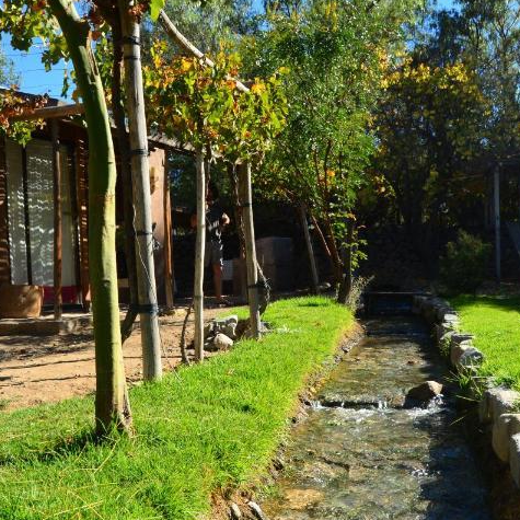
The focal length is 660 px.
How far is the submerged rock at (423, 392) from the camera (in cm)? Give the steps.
Opposite edges: (404, 404), (443, 385)
Real span ≈ 41.3 cm
Span in pixels = √((443 - 404)² + (404 - 385)²) = 43 px
Distance from the camera = focal length × real span / span in pixels = 660 × 41.3 / 43 = 633.9 cm
